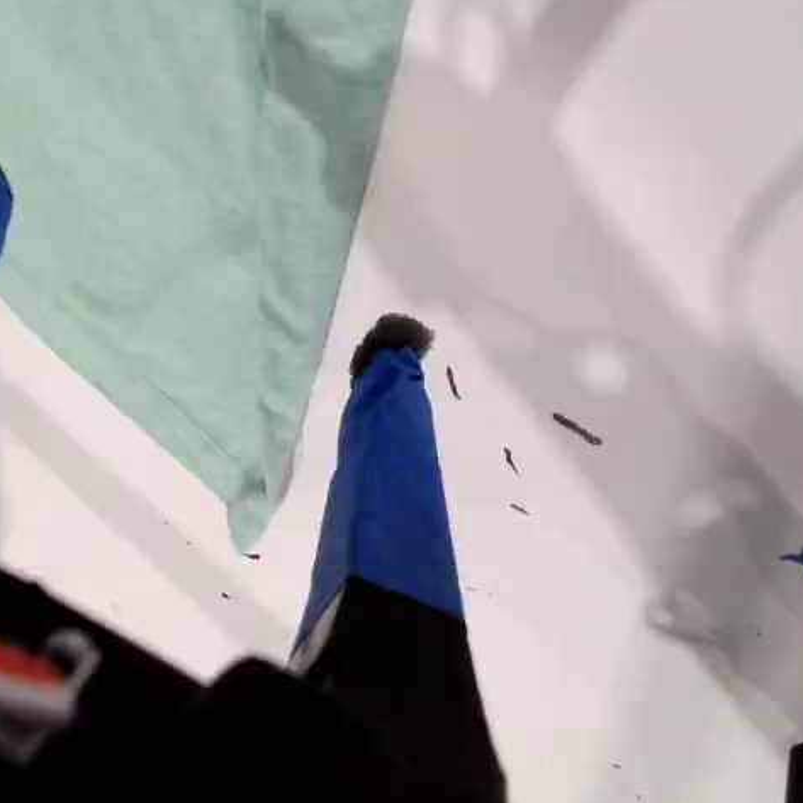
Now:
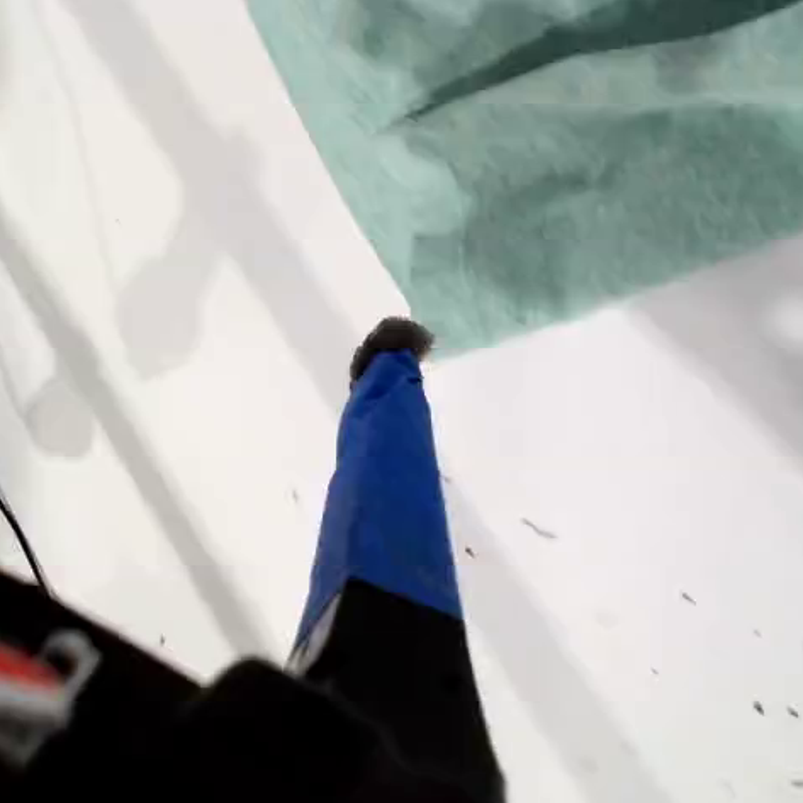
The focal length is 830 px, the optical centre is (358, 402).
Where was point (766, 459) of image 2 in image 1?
[317, 398]
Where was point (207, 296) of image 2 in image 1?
[4, 440]
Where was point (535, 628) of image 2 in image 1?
[278, 608]
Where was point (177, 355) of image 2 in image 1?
[3, 499]
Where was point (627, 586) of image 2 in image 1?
[304, 538]
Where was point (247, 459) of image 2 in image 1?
[72, 564]
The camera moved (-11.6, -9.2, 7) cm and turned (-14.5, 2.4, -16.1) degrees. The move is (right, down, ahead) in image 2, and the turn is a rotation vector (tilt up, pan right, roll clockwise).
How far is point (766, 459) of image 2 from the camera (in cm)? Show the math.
In image 1: (317, 398)
Lens distortion: small
Without the rotation = (317, 398) rotated by (14.5, -2.4, 16.1) degrees = (313, 169)
Disparity in x = 313 − 766 = -453 px
Pixels from centre = 313 − 358 = -45 px
Depth = (focal length × move right − pixels from centre × move ahead) / disparity = (830 × (-11.6) − (-45) × 7) / (-453) = (-9628 − (-315)) / (-453) = -9313 / (-453) = 20.6 cm
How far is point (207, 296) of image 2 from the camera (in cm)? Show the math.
In image 1: (4, 440)
Lens distortion: small
Without the rotation = (4, 440) rotated by (14.5, -2.4, 16.1) degrees = (-18, 117)
Disparity in x = -18 − 207 = -225 px
Pixels from centre = -18 − 358 = -376 px
Depth = (focal length × move right − pixels from centre × move ahead) / disparity = (830 × (-11.6) − (-376) × 7) / (-225) = (-9628 − (-2632)) / (-225) = -6996 / (-225) = 31.1 cm
